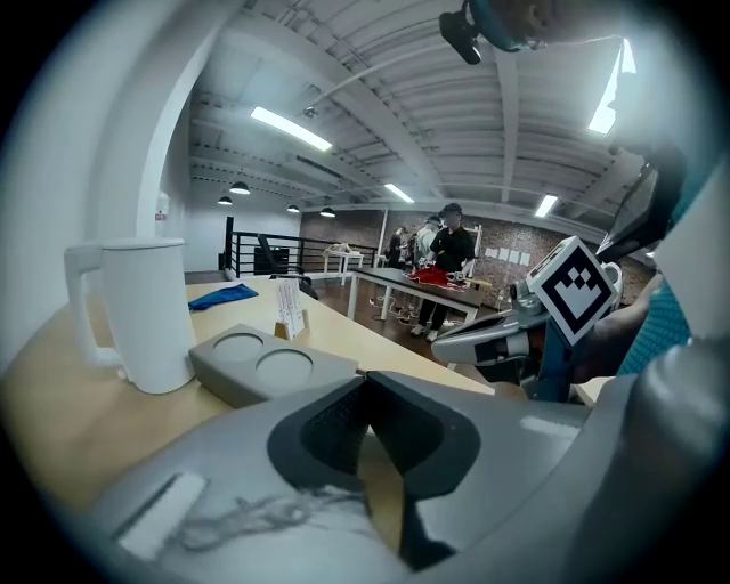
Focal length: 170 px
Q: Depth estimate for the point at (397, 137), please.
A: 204.9 centimeters
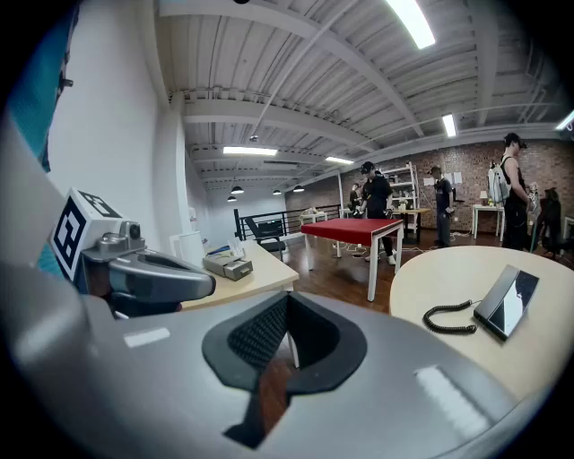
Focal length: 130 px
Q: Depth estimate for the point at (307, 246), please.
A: 207.8 centimeters
